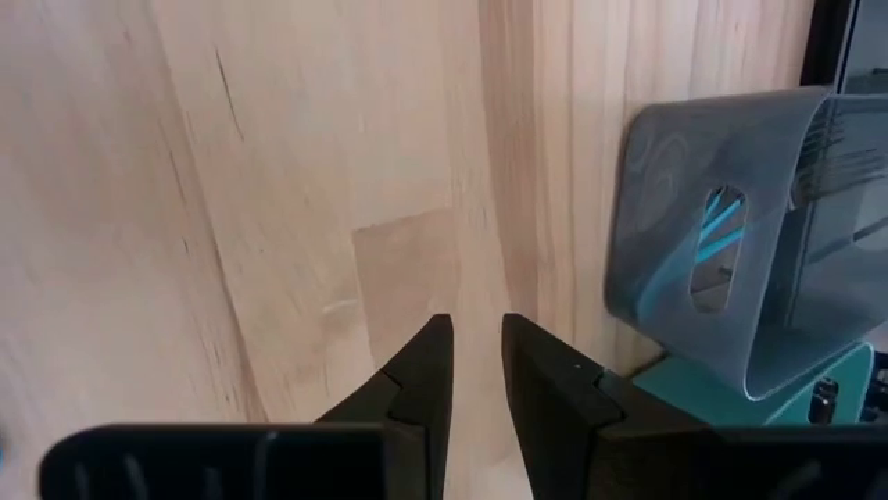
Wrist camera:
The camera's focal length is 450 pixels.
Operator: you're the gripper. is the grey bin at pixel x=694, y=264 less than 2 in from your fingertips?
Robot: nope
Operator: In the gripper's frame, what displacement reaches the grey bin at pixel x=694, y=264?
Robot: 4.2 in to the right, then 0.8 in down, then 3.7 in forward
